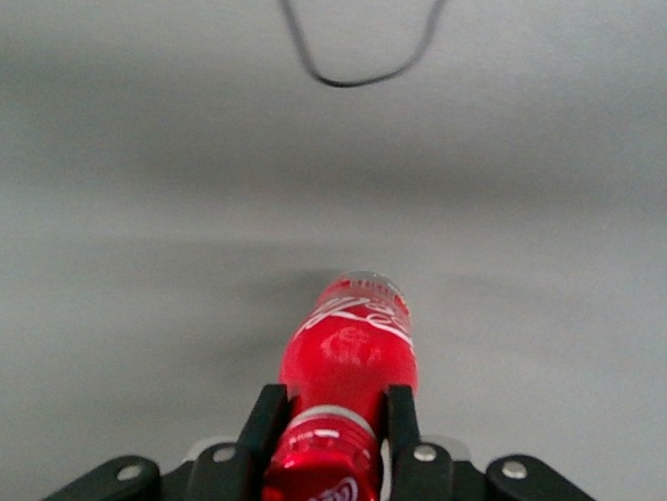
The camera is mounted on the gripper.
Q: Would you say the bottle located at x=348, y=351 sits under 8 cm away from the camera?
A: No.
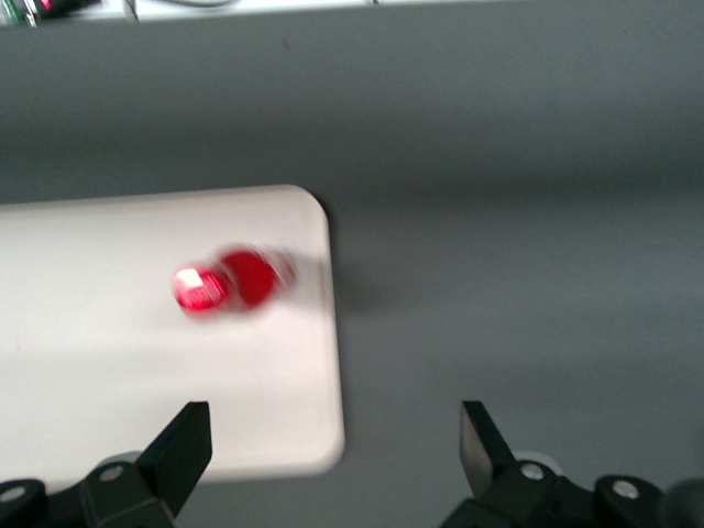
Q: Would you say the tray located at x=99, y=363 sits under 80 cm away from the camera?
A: Yes.
